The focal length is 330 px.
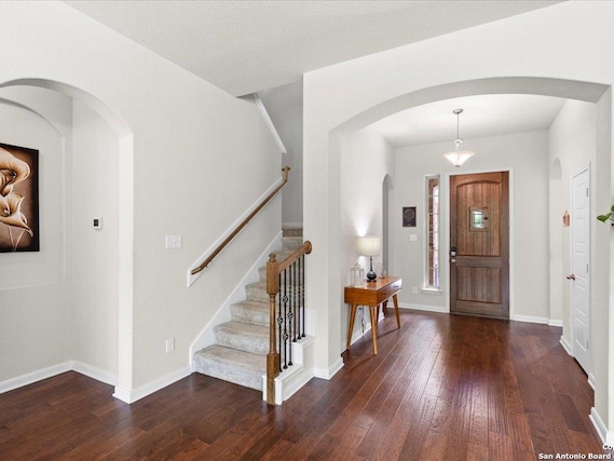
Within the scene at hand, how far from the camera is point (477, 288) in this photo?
536 centimetres

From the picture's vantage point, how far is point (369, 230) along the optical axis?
474cm

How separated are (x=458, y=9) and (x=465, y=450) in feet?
9.51

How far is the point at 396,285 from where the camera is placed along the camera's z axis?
14.7 feet

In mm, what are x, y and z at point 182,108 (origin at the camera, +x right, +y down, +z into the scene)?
(-1166, -1151, 3178)

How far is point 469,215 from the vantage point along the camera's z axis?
543 centimetres

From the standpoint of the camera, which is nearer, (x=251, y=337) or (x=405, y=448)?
(x=405, y=448)

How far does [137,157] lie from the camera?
279 cm

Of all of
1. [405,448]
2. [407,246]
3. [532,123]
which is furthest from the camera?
[407,246]

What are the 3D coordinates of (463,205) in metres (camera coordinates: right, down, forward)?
(2.64, -0.42, 5.49)

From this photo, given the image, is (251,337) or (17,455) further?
(251,337)

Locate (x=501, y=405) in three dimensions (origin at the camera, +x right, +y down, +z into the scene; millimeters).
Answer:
(1535, 1379, 2568)

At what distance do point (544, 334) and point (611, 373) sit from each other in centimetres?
267

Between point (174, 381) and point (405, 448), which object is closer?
point (405, 448)

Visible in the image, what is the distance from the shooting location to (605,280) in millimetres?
2113

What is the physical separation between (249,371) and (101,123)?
2.63 m

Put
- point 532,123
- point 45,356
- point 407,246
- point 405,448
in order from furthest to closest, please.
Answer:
1. point 407,246
2. point 532,123
3. point 45,356
4. point 405,448

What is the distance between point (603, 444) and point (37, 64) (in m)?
4.37

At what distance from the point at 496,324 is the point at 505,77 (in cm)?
381

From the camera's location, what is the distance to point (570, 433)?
2.19m

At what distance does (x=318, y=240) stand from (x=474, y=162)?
365 centimetres

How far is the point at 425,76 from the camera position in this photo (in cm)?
264

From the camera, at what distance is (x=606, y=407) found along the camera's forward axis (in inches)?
82.4
